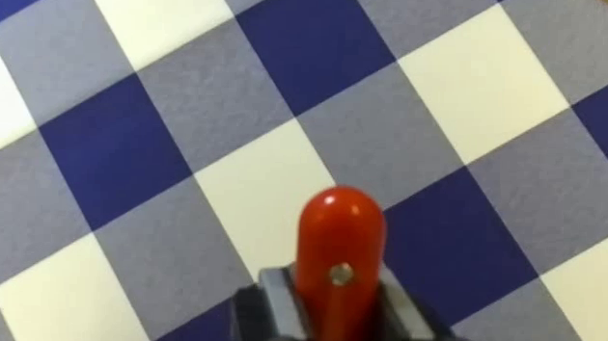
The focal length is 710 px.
Input: Distance from the surface at 402,238 to the surface at 158,152?
Output: 0.089 m.
Input: Find the distance between the surface at 260,47 and the camera.
Output: 0.261 m.
Input: Which sits closer to the camera, the surface at 252,302 or the surface at 402,238, in this frame?
Output: The surface at 252,302.
Input: In this image, is the surface at 135,101 over 0.4 m away from the camera? (yes/no)
Output: No.
Input: Measure the straight-line distance from the surface at 456,304 to the surface at 260,47.
Output: 0.113 m.
Input: Are the camera and the surface at 52,187 separated by more than 0.1 m? (yes/no)
Output: Yes.
Input: Could you tell me how far apart the surface at 52,187 and the surface at 135,101 really are?
Output: 0.043 m.
